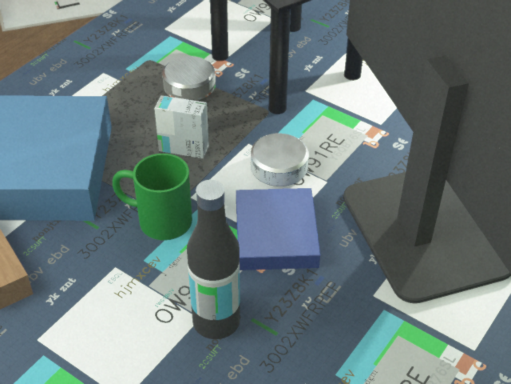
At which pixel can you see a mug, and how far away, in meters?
[160,206], 1.086 meters

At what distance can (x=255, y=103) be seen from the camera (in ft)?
4.404

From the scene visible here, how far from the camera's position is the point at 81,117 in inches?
47.92

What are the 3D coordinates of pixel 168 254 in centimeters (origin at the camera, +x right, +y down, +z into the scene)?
(-11.8, 8.3, 111.9)

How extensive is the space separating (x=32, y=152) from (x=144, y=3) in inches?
19.43

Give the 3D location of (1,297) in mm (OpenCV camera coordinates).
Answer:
(-317, 131, 1041)

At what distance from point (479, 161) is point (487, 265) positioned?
0.203m

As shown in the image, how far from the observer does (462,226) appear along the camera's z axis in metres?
1.143

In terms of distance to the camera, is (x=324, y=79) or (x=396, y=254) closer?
(x=396, y=254)

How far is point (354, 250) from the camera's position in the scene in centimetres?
112.6

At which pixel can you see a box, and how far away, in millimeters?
(182, 126), 1212 millimeters

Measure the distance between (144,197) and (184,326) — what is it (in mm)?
177

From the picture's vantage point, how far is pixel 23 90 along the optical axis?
4.472 feet

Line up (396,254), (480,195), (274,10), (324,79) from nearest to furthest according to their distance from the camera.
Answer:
(480,195), (396,254), (274,10), (324,79)

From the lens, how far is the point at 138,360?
1001 mm

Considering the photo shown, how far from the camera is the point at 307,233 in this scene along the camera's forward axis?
1110 mm

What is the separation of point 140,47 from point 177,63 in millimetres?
125

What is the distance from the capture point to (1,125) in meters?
1.203
